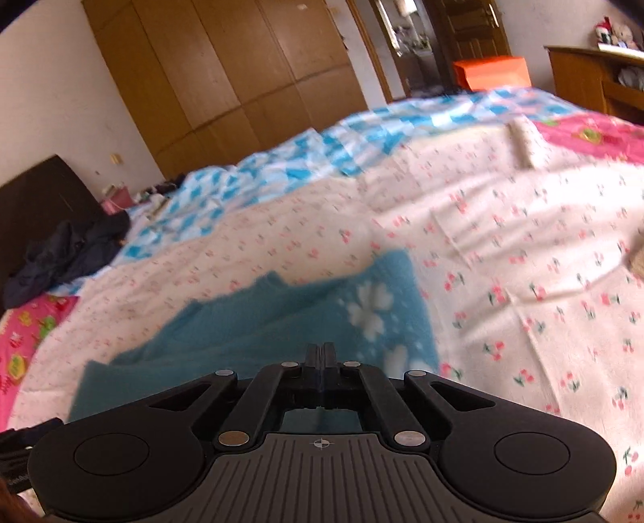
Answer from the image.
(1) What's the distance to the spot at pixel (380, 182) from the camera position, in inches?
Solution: 17.8 in
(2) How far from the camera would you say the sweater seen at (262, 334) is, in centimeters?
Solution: 25.7 cm
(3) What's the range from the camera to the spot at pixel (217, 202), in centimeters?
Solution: 74.1 cm
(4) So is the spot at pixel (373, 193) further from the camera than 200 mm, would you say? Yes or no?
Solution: Yes
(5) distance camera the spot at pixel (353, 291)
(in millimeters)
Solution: 247 mm
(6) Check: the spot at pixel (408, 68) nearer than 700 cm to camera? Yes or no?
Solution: Yes
